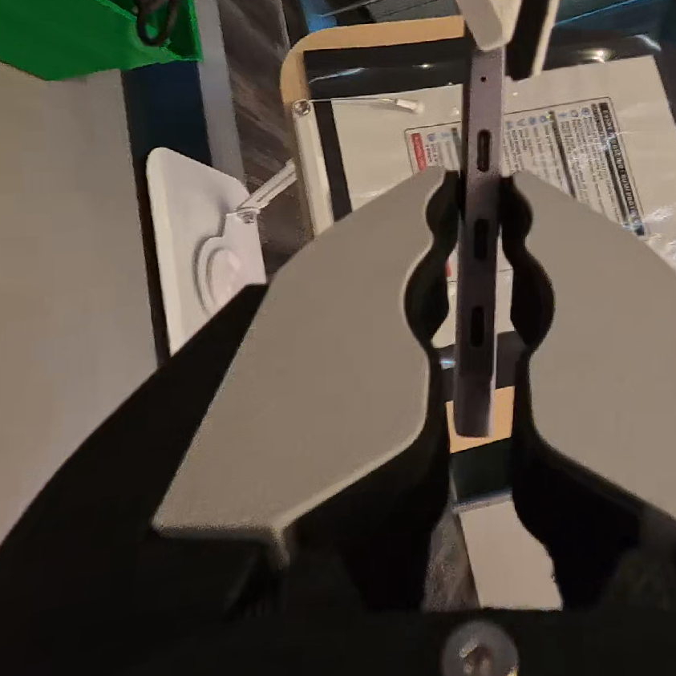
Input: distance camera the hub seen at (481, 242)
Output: 0.129 metres.
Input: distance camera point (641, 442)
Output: 0.070 metres.
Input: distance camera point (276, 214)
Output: 2.584 metres.
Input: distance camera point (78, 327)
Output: 0.454 metres.
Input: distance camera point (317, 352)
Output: 0.089 metres.
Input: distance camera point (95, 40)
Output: 0.394 metres.
